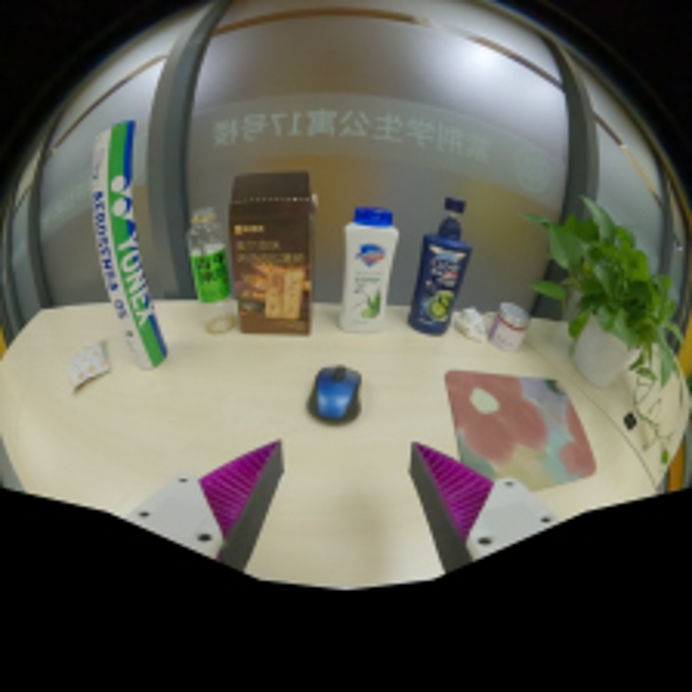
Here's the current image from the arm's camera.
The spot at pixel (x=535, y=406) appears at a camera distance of 33.6 centimetres.
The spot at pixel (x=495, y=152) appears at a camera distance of 40.5 centimetres.
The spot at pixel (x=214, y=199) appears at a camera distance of 48.1 centimetres.
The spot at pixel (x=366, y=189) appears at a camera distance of 48.8 centimetres.
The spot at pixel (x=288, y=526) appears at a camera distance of 20.6 centimetres.
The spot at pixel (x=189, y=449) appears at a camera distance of 25.7 centimetres.
